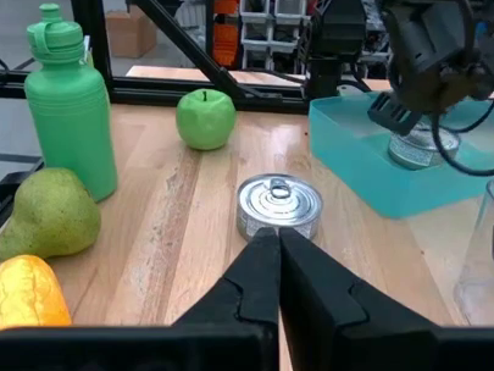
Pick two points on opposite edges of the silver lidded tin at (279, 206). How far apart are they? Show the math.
Real size: about 8.2 cm
Edge pixels: (238, 207), (322, 205)
Apparent size = sqrt((322 - 238)^2 + (207 - 205)^2) = 84 px
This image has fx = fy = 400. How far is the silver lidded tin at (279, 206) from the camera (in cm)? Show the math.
Distance from the camera = focal length * real size / apparent size = 400 * 8.2 / 84 = 39.0 cm
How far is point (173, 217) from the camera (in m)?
0.416
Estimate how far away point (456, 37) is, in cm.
31.2
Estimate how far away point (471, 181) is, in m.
0.446
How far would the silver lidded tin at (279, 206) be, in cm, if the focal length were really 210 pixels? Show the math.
Distance from the camera = focal length * real size / apparent size = 210 * 8.2 / 84 = 20.5 cm
